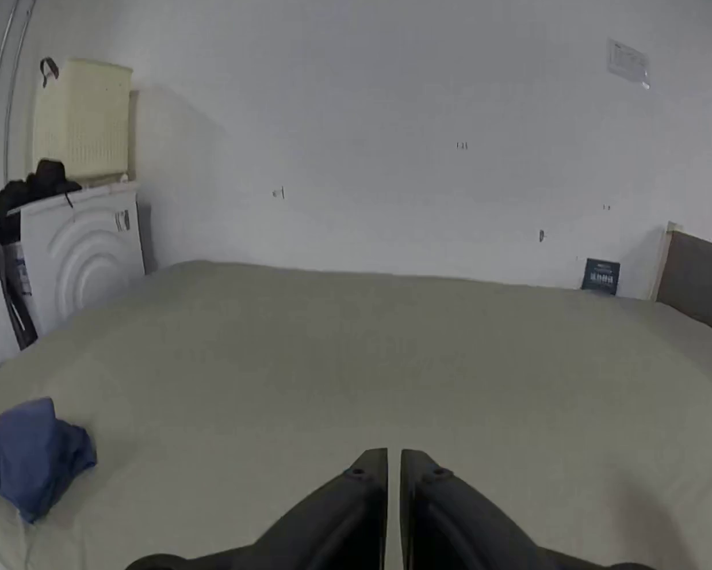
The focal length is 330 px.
Query: how far the surface at (489, 158) from the surface at (150, 412)
Round it.
Result: 116cm
Query: how far the surface at (333, 35) from the surface at (251, 340)
Round it.
Result: 105cm
Query: how far the surface at (598, 380) from the surface at (515, 359)
Round it.
Result: 18cm
Query: Give me the range from the camera to the surface at (515, 359). Round it.
Result: 57cm
Query: What depth would a depth sensor at the camera report for the surface at (489, 158)? Round it.
Result: 101cm
Query: Taking the surface at (251, 340) as the reference, how far behind it is the surface at (333, 35) in depth? Round it.
Result: 32cm
